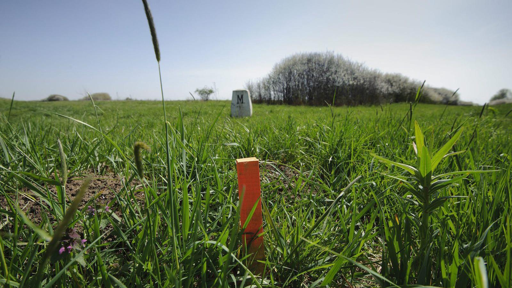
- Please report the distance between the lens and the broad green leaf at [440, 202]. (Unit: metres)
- 0.557 m.
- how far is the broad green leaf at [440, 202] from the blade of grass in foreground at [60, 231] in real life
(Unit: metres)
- 0.623 m.
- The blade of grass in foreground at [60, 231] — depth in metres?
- 0.265 m.
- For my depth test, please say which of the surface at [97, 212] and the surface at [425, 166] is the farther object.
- The surface at [97, 212].
